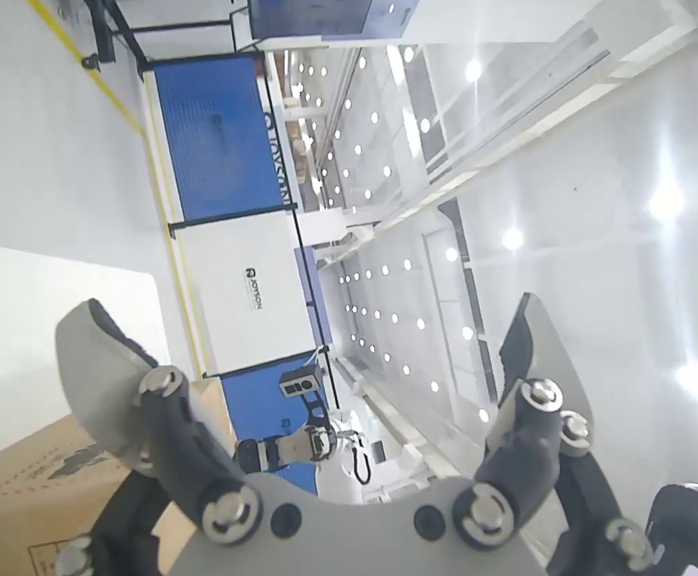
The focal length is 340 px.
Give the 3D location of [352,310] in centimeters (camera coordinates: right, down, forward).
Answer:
(9.0, 52.0, 769.6)

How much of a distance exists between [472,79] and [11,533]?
607.3 centimetres

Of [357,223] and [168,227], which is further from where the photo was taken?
[357,223]

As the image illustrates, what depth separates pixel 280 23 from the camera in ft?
7.097

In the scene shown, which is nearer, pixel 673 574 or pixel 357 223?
pixel 673 574

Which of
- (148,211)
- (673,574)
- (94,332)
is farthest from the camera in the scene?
(148,211)

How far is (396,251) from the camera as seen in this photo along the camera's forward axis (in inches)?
283.40

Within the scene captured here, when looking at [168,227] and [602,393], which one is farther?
[602,393]

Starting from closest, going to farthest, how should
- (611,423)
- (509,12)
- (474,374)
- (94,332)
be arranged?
1. (94,332)
2. (509,12)
3. (611,423)
4. (474,374)

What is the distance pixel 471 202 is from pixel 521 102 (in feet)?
5.433

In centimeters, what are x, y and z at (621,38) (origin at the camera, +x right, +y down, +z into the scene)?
(284.1, -261.2, 315.2)

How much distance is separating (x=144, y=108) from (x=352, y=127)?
4240 mm

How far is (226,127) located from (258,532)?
139.36 inches

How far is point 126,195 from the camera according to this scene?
227.3cm

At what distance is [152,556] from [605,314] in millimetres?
5639

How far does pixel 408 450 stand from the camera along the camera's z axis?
6526 millimetres

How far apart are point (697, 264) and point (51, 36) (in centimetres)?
605.1

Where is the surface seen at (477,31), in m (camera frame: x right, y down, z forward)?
(1.377, -2.757, 3.414)

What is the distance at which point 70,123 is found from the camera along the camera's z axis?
1.703 metres

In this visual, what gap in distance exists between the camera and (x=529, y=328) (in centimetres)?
10.0

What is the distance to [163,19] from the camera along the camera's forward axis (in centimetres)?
247.0

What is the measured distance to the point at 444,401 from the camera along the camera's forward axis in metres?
6.943

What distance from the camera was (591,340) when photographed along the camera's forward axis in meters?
4.595
